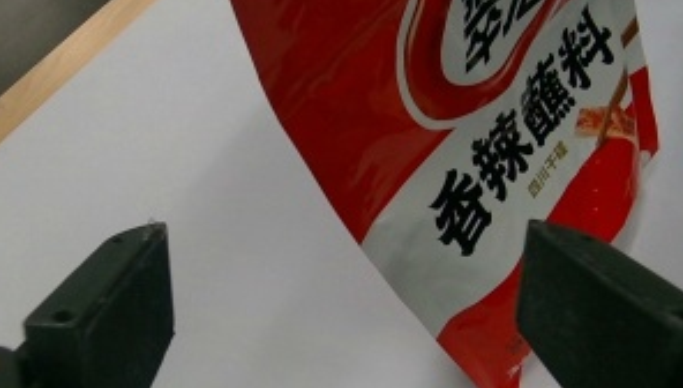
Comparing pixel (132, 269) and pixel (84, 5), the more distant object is pixel (84, 5).
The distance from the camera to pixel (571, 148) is 0.21 m.
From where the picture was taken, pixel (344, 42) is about 0.12 m away.
